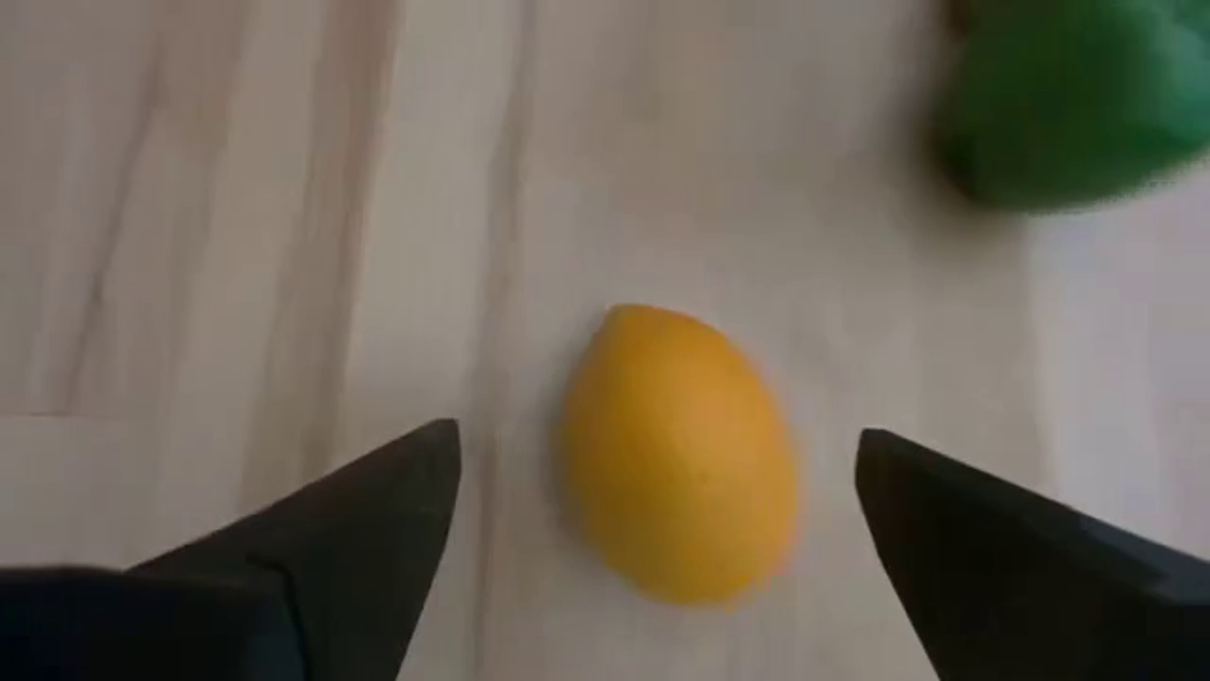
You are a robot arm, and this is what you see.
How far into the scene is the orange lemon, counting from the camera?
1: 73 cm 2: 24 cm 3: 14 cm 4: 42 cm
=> 3: 14 cm
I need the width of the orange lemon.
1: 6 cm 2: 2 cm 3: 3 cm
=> 1: 6 cm
